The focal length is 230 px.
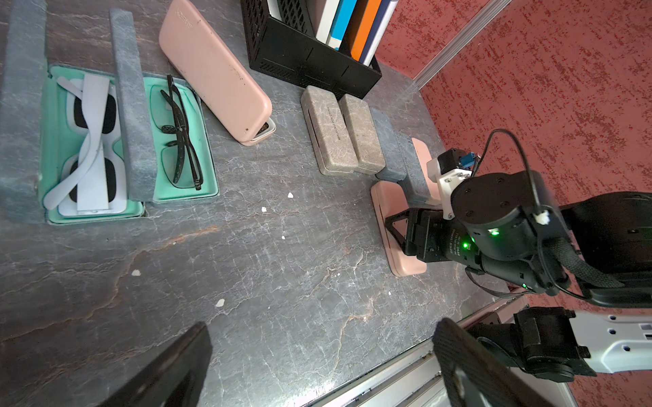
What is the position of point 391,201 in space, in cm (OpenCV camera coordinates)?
(12.7, -0.1, 42.8)

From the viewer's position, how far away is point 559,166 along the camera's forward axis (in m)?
0.583

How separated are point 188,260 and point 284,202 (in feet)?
0.448

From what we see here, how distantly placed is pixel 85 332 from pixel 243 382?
0.136 m

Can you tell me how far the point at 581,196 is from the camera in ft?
1.807

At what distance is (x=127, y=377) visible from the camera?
18.3 cm

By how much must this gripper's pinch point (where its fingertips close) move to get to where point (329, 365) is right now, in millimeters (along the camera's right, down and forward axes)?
(8, 132, 178)

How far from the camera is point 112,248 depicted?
0.684 ft

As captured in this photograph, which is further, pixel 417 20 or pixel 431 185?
pixel 417 20

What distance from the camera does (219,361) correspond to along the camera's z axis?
21.8 cm

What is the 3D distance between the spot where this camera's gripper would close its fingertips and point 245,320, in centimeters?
18.3

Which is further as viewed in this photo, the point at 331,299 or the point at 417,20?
the point at 417,20

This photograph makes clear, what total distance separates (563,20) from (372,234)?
74.5cm

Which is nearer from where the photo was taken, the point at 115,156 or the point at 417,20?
the point at 115,156

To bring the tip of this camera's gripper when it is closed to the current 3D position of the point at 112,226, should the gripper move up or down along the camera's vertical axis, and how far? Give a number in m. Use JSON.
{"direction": "up", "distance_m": 0.029}

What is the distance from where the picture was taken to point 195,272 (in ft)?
0.777

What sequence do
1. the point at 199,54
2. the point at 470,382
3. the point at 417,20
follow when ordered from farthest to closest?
the point at 417,20, the point at 199,54, the point at 470,382

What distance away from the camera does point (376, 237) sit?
405 mm

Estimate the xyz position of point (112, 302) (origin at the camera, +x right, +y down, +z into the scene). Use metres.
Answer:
(-0.180, 0.080, 0.195)

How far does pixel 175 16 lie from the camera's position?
0.906ft

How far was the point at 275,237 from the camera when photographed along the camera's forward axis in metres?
0.301

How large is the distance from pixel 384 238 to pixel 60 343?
0.392m

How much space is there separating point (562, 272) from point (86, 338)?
40.9 centimetres

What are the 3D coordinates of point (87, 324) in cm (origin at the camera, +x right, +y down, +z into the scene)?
(-18.8, 9.2, 18.2)

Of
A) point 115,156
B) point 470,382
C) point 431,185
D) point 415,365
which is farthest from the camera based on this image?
point 431,185

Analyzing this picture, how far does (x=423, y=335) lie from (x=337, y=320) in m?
0.174

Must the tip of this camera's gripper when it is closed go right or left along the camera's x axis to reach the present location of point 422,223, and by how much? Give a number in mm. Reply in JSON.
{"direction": "right", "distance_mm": 136}
